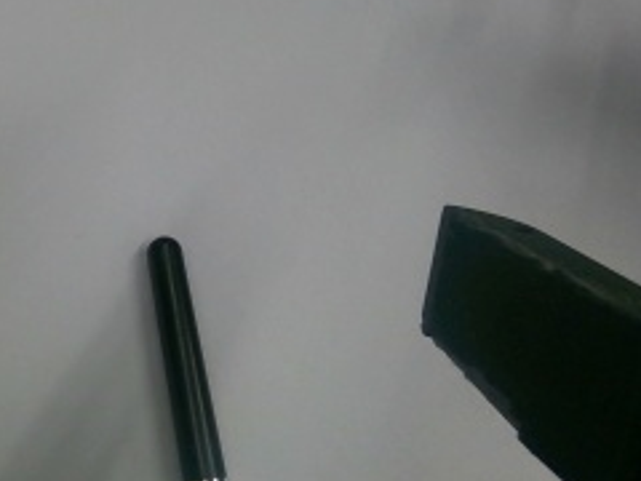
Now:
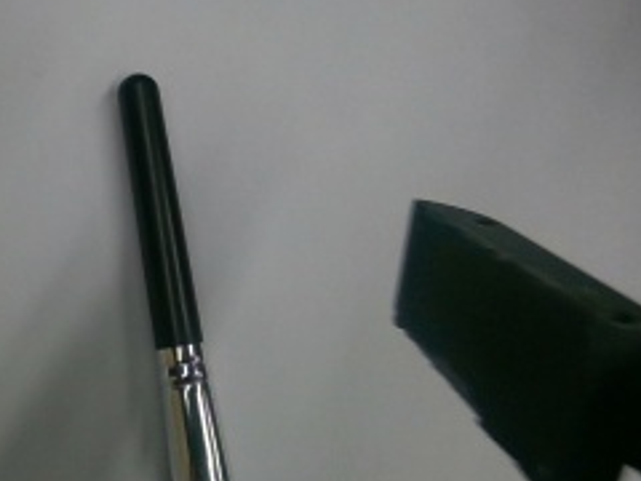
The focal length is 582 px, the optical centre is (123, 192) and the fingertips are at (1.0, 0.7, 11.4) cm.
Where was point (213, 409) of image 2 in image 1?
out of view
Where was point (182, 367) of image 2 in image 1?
out of view
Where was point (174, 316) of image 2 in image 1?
[200, 451]
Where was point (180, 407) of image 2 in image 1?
out of view
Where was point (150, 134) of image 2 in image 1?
[175, 288]
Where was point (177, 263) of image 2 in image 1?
[201, 401]
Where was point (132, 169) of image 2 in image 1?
[159, 318]
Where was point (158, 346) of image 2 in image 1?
[185, 477]
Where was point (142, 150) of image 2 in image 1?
[168, 301]
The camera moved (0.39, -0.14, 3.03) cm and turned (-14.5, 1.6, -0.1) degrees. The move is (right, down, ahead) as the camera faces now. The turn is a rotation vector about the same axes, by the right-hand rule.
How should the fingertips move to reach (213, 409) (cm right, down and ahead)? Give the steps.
Same point in image 1: out of view, so can't triangulate
Depth by eye: about 14.3 cm
Right of the camera = (x - centre x) * depth / focal length = (213 - 123) * 14.3 / 582 = 2.2 cm
Down from the camera = (y - centre y) * depth / focal length = (409 - 192) * 14.3 / 582 = 5.3 cm
Offset = (right, down, depth) - fingertips = (2.2, 5.3, 14.3) - (1.0, 0.7, 11.4) = (1.2, 4.6, 2.9) cm
Is that point where the fingertips would close? no
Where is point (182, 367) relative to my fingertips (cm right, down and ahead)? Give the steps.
Same point in image 1: out of view, so can't triangulate
Depth by eye: about 14.2 cm
Right of the camera = (x - centre x) * depth / focal length = (182 - 123) * 14.2 / 582 = 1.4 cm
Down from the camera = (y - centre y) * depth / focal length = (367 - 192) * 14.2 / 582 = 4.3 cm
Offset = (right, down, depth) - fingertips = (1.4, 4.3, 14.2) - (1.0, 0.7, 11.4) = (0.4, 3.6, 2.8) cm
Is that point where the fingertips would close? no
